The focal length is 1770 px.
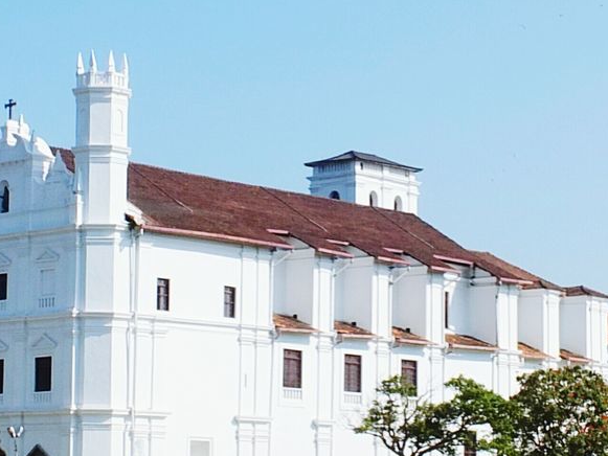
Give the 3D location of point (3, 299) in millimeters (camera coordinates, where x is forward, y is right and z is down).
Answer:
(57285, -9748, 2327)

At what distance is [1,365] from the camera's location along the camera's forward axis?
5669cm

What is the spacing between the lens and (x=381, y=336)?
62.2 metres

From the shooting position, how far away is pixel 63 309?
55107mm

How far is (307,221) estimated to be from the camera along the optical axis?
65890 mm

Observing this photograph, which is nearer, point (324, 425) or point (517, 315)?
point (324, 425)

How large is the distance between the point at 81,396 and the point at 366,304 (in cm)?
1274

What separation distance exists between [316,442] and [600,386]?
9663mm

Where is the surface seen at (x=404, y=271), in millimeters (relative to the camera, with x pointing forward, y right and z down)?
(65382, 3715, 1607)

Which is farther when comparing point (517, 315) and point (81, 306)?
point (517, 315)

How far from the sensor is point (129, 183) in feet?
192

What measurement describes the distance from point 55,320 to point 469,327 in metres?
19.5

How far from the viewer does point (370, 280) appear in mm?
62900

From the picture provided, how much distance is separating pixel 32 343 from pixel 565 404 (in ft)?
55.4

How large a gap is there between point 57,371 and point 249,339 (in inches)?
263

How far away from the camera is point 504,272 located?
7103cm

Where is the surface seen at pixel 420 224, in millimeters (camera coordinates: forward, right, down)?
(73669, 4837, -151)

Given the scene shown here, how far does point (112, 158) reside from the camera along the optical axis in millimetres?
55164

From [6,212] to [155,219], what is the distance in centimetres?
523

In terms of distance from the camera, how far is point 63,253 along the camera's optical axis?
55542 millimetres

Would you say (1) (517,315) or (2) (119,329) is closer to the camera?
(2) (119,329)
